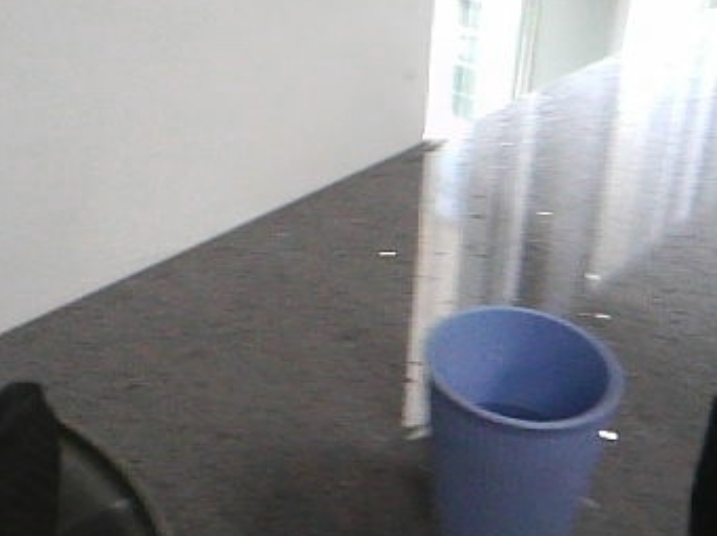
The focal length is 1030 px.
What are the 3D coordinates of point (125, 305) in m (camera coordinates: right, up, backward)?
(-0.142, -0.022, -0.640)

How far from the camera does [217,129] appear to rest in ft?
2.20

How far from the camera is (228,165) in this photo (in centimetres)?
69.3

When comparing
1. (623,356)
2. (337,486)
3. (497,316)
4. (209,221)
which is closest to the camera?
(497,316)

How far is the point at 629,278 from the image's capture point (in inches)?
28.07

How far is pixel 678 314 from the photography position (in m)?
0.68

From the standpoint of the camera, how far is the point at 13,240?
0.58m

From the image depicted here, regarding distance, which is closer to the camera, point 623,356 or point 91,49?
point 91,49

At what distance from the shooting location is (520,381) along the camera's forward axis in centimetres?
47.8

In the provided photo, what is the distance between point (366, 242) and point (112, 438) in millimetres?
246

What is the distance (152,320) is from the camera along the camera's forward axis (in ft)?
2.06

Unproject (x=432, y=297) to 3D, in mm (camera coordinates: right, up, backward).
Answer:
(48, -19, -675)

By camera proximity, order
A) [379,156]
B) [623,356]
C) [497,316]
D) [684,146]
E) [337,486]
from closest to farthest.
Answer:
[497,316], [337,486], [623,356], [379,156], [684,146]

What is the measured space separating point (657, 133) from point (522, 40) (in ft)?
3.12

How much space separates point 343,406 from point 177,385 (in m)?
0.09

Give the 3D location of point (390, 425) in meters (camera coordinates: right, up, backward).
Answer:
(0.017, -0.084, -0.567)

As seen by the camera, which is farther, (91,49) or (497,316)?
(91,49)

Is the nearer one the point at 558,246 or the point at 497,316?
the point at 497,316

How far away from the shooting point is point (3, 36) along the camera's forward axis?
0.52 meters

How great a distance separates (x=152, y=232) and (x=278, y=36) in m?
0.15

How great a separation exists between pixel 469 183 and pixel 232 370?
29.6 centimetres

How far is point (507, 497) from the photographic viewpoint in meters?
0.43
